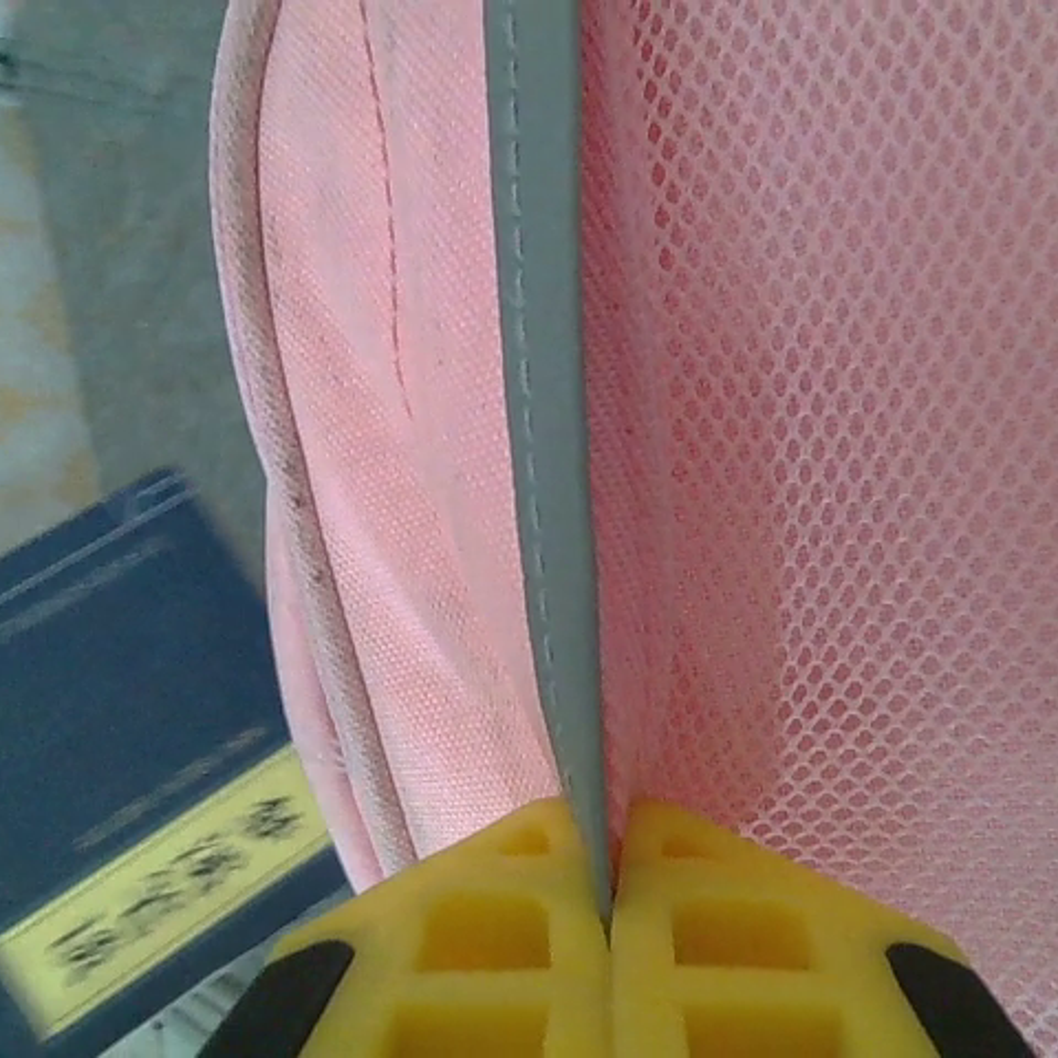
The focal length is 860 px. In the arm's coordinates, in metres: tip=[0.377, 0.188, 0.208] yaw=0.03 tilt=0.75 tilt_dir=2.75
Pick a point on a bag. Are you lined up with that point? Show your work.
Bag: at (948, 276)
Going straight down, the gripper lands at: (713, 786)
Error right in the image ≈ 0.022 m
Error up in the image ≈ 0.060 m
Image right, in the arm's axes = (cos(yaw), sin(yaw)) = (cos(0.03), sin(0.03)) = (1.000, 0.030)
Image up, in the arm's axes = (-sin(yaw), cos(yaw)) = (-0.030, 1.000)
Move = error right · image right + error up · image up = 0.022 · (1.000, 0.030) + 0.060 · (-0.030, 1.000) = (0.020, 0.061) m
Goal = tip + move = (0.377, 0.188) + (0.020, 0.061) = (0.397, 0.249) m
Length of the move = √(0.020² + 0.061²) = 0.064 m
Lined up (within 0.02 m)? 0.064 ≥ 0.02, so no
